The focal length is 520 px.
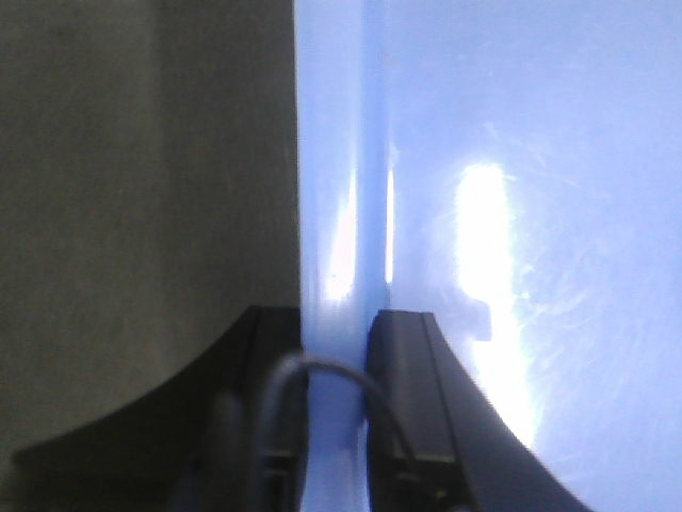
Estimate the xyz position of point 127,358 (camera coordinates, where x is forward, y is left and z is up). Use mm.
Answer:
(276, 105, -66)

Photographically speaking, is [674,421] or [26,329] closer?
[674,421]

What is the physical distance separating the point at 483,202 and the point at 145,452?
0.440 ft

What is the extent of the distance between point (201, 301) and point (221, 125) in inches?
3.51

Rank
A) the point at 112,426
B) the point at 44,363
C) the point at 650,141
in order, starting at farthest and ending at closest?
the point at 44,363 > the point at 650,141 > the point at 112,426

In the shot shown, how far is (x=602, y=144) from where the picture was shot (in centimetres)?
16.7

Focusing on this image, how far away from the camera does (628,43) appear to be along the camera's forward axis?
0.164m

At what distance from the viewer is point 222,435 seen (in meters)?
0.071

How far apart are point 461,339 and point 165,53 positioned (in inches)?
8.26

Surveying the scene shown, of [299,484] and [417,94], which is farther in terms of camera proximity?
[417,94]

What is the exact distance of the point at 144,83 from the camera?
268 millimetres

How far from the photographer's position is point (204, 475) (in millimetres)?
62

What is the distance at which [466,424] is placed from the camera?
76mm

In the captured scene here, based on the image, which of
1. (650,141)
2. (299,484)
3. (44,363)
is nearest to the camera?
(299,484)

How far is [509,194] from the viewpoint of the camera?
0.558ft

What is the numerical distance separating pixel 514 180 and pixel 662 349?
7.1cm

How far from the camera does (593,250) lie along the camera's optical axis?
170 mm

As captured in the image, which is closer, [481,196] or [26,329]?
[481,196]

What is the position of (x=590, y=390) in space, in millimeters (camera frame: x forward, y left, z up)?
(173, -85, -52)

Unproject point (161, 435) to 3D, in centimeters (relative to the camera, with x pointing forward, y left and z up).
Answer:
(6.8, 2.1, -2.6)

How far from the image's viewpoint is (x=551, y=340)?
0.173m

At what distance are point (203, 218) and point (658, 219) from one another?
0.633 feet
